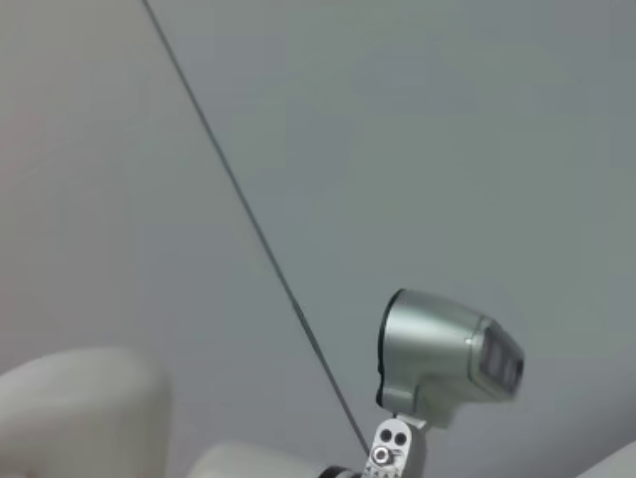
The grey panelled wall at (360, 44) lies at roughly 83.3cm from the camera.
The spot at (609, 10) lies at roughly 88.1cm from the camera.
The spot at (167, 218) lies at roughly 80.6cm from the camera.
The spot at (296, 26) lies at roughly 82.1cm from the camera.
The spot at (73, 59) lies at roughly 78.4cm from the camera.
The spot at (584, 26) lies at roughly 87.7cm from the camera.
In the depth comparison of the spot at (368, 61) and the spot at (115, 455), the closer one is the spot at (115, 455).
